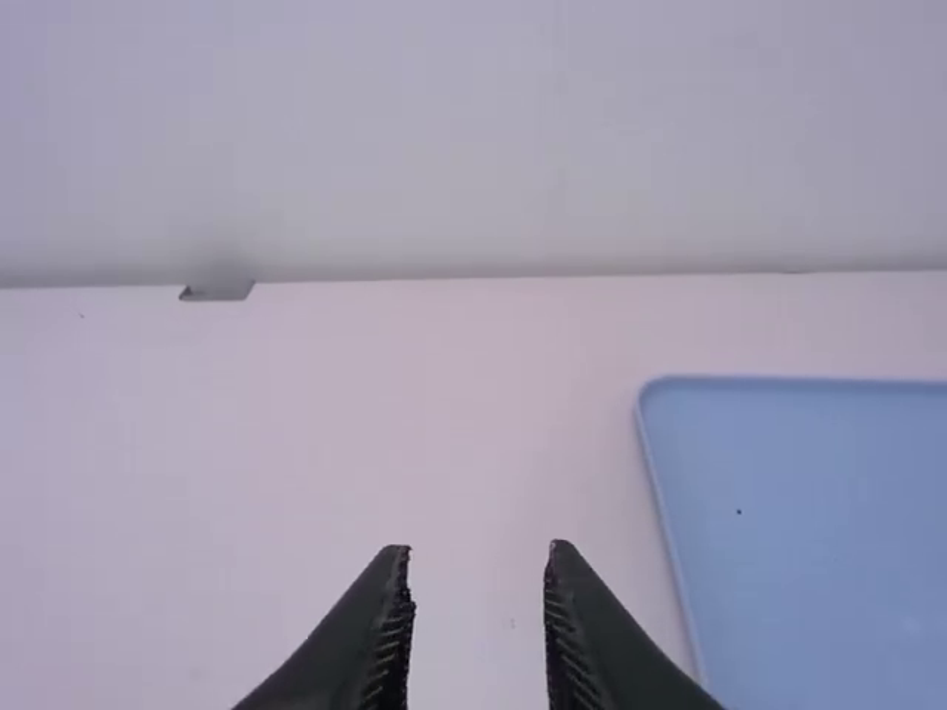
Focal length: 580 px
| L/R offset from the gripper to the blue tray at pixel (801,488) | right 8in |
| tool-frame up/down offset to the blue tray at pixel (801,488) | down 6in |
